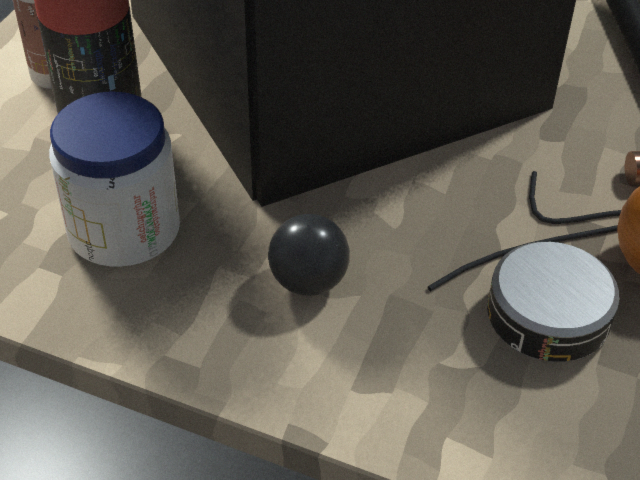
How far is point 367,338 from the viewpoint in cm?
74.4

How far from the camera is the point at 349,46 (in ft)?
2.49

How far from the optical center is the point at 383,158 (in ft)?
2.81

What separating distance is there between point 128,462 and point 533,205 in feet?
2.49

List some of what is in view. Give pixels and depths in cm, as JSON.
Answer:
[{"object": "can", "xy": [552, 301], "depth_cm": 72.3}]

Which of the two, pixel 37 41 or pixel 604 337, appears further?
pixel 37 41

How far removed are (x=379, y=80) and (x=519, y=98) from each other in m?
0.15

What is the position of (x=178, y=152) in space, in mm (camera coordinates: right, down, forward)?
(-113, -70, 870)

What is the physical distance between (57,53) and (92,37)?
0.03 meters

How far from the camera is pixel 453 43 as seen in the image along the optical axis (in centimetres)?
80.6

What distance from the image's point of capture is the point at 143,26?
97.0 centimetres

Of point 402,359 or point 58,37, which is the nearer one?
point 402,359

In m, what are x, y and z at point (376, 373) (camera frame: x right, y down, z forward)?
(0.037, 0.088, 0.724)

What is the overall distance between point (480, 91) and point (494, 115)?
1.41 inches

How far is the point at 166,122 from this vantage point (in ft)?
2.94

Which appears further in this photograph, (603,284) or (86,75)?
(86,75)

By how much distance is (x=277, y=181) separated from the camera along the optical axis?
0.82 metres

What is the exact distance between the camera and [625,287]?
2.555 feet
